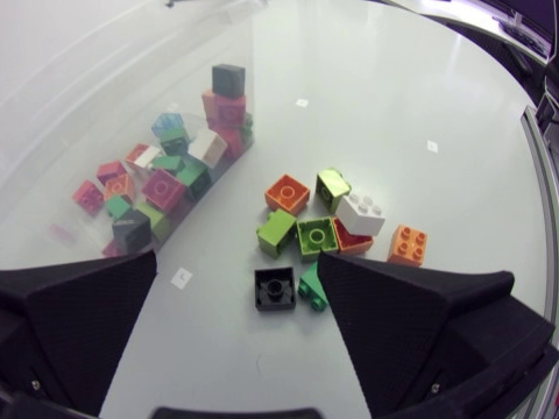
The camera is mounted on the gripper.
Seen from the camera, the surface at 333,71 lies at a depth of 40.7 cm.
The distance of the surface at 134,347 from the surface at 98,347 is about 18.2 cm.
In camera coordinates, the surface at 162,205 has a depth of 21.8 cm.
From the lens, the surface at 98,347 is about 5.5 cm away.
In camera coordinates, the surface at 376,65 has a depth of 41.8 cm.
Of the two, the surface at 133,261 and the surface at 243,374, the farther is the surface at 243,374.
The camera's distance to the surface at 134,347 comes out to 19.3 cm.
